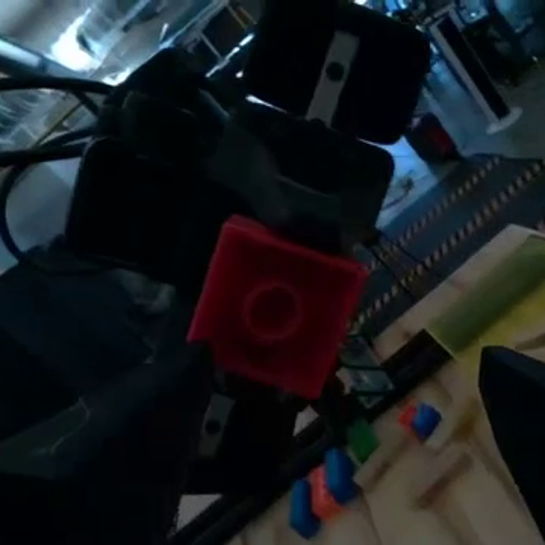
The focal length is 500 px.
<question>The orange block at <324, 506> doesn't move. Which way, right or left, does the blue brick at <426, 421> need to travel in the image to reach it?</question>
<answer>Left</answer>
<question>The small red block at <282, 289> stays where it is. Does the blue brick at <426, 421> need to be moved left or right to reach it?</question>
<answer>Left</answer>
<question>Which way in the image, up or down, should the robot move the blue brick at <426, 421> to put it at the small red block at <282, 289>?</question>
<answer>Up</answer>
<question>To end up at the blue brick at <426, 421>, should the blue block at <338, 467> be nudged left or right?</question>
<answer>Right</answer>
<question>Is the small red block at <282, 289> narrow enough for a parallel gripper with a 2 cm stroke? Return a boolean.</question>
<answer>False</answer>
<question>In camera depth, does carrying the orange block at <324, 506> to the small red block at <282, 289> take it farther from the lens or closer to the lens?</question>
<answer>Closer</answer>
